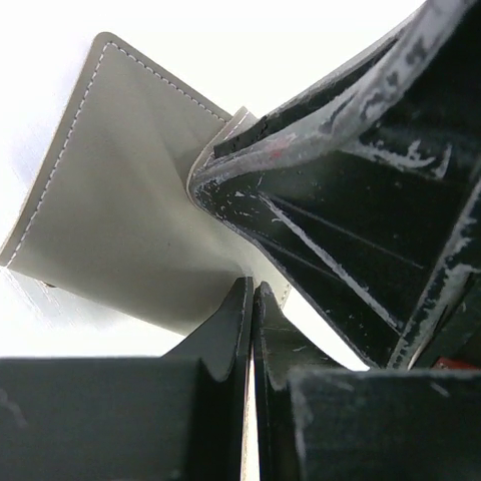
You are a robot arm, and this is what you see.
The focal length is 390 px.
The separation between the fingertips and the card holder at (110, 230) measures 0.056m.
